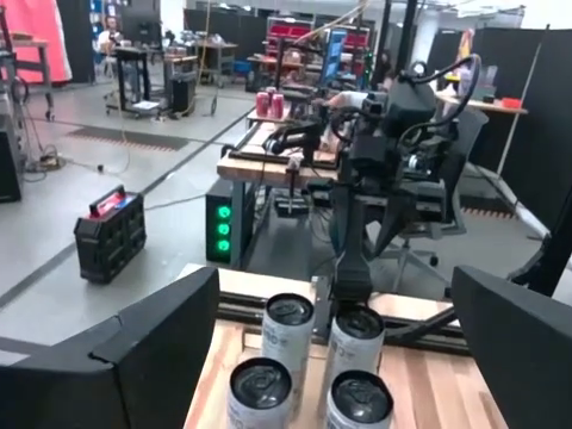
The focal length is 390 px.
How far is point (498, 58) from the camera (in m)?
4.451
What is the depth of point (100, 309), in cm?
203.9
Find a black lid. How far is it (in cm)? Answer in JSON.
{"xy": [260, 379], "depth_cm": 33.4}
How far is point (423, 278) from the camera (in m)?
2.527
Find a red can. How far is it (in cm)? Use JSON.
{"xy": [266, 107], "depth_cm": 229.9}
